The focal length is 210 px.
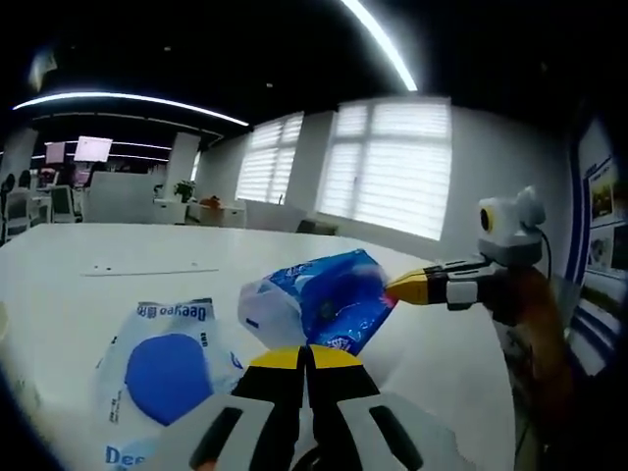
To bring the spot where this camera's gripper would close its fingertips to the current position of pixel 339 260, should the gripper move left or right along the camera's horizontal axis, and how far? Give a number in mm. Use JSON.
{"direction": "right", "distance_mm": 28}

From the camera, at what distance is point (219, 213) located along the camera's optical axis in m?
3.11

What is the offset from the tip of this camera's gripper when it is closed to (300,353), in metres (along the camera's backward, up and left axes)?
(0.026, -0.003, 0.002)

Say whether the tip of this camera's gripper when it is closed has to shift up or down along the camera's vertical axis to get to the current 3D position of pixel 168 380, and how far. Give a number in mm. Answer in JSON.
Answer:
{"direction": "down", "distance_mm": 50}

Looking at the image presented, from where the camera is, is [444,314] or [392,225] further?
[392,225]

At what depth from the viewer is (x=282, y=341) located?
0.13m

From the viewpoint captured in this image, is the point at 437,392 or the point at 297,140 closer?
the point at 437,392

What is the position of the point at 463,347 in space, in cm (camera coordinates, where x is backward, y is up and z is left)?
(-24.6, -16.2, -25.5)

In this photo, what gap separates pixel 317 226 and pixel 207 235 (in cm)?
176.5

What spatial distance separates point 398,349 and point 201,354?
0.794 feet

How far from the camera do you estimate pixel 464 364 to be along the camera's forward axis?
0.20 metres

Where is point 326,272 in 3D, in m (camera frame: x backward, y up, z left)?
(-0.163, -0.018, -0.013)

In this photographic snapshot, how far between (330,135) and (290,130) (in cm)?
101.0

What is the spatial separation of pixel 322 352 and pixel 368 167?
2.62m

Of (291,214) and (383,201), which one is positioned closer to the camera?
(291,214)

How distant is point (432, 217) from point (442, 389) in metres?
2.09

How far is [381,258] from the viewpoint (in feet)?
3.20

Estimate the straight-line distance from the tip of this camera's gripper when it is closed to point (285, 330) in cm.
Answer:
1.3

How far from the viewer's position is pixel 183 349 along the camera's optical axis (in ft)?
0.50

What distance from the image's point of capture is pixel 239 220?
318.4 cm

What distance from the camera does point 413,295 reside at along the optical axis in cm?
18.2

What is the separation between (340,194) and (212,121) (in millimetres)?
3926

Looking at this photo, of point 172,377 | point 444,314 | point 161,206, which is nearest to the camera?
point 172,377

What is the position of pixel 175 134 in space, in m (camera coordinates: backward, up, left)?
(-4.325, 3.259, 3.797)

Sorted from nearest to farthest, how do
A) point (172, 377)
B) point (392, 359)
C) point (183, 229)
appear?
point (172, 377)
point (392, 359)
point (183, 229)

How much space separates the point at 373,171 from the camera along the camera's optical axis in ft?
7.63

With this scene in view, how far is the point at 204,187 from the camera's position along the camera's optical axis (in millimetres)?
5199
